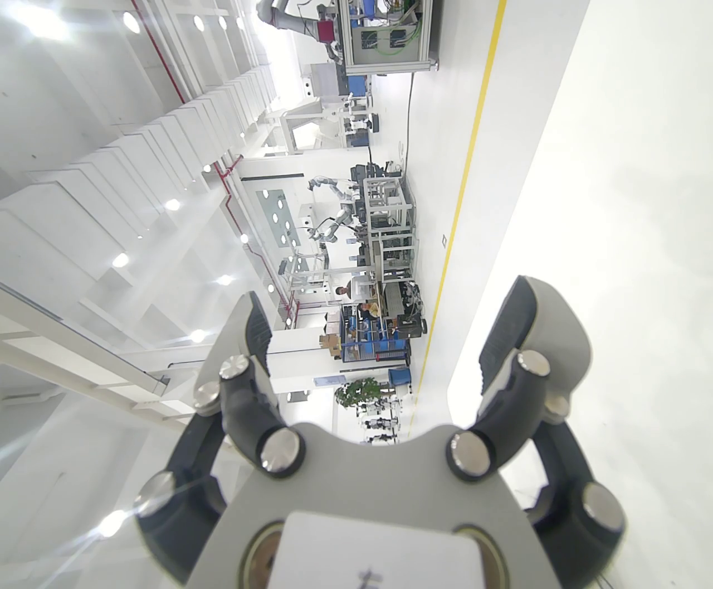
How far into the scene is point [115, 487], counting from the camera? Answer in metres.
roughly 3.949 m
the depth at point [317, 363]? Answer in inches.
roughly 231.7 in
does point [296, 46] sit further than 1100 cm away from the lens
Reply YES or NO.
NO
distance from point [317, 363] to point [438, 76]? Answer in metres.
roughly 5.716 m
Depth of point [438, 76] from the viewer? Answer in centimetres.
roughly 256.8 cm
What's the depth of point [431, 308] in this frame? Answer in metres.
roughly 3.650 m
